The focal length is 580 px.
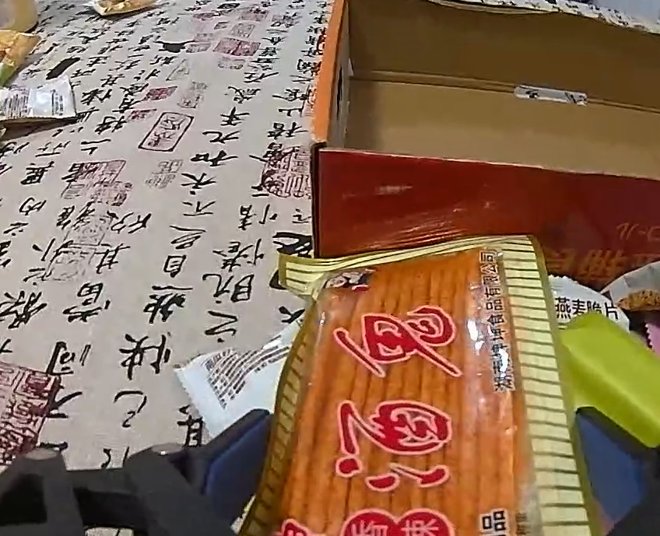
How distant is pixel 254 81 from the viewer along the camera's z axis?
1.331 ft

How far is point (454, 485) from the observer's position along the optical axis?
12.9 cm

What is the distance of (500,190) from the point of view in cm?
19.9

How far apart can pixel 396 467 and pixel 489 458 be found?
2.3cm

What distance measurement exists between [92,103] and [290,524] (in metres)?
0.351

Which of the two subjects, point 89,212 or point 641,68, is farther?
point 641,68

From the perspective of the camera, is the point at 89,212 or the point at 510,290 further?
the point at 89,212

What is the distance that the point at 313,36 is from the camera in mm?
481

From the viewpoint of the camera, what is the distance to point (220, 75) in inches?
16.38

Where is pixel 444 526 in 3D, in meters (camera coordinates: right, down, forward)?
(0.025, 0.059, 0.122)

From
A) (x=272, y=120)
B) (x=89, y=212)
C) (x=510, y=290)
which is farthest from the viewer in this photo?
(x=272, y=120)

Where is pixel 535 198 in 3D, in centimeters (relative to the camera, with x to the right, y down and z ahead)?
(7.3, -2.5, 20.0)

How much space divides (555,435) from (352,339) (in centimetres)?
6.6

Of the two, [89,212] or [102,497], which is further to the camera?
[89,212]

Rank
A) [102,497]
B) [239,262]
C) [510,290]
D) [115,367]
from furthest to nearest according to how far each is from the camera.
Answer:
[239,262] > [115,367] > [510,290] > [102,497]

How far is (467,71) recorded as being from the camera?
39.8 cm

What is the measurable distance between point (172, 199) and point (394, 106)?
16.6 cm

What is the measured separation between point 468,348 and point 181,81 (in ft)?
1.065

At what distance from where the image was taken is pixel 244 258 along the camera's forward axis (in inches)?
10.29

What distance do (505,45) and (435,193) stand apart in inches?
9.41

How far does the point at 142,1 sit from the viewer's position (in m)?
0.552

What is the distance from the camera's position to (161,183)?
30.6 centimetres

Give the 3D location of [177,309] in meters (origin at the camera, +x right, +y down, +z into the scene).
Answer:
(-0.064, 0.017, 0.238)
